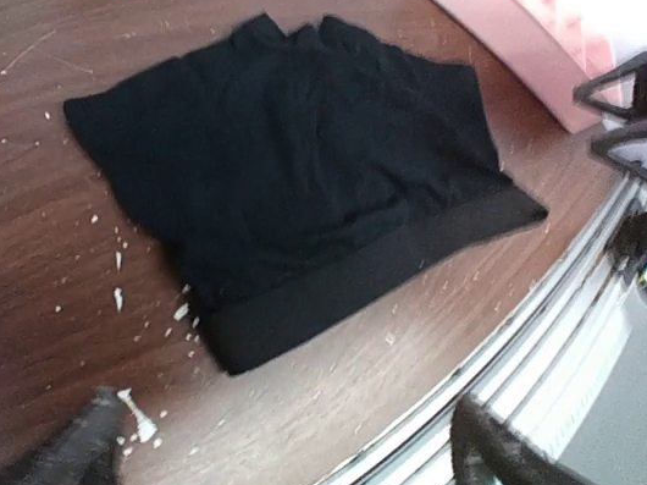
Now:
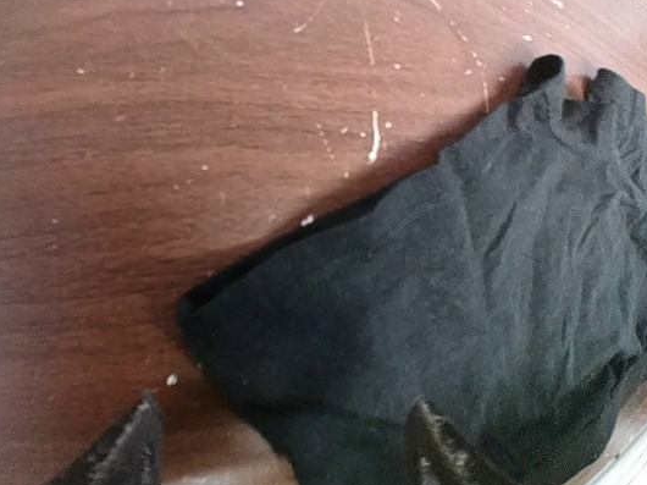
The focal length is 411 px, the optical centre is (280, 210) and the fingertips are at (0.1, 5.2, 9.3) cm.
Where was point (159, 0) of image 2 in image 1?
[5, 157]
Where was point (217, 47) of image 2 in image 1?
[34, 165]
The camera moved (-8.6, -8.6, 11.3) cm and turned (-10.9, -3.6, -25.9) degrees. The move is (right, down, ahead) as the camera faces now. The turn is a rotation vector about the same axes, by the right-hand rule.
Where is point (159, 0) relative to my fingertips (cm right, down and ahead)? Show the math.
In image 1: (5, 157)
Lens distortion: too large to triangulate
Depth by eye ≈ 9.9 cm
Right of the camera ≈ -3.3 cm
Down from the camera ≈ -5.7 cm
From the fingertips = (right, down, depth) - fingertips = (-3.3, -5.7, 9.9) - (0.1, 5.2, 9.3) = (-3.4, -10.9, 0.6) cm
Between the fingers? no
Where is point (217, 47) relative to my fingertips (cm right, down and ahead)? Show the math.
In image 1: (34, 165)
Lens distortion: too large to triangulate
Depth by eye ≈ 10.5 cm
Right of the camera ≈ -1.7 cm
Down from the camera ≈ -4.5 cm
From the fingertips = (right, down, depth) - fingertips = (-1.7, -4.5, 10.5) - (0.1, 5.2, 9.3) = (-1.8, -9.7, 1.2) cm
Between the fingers? no
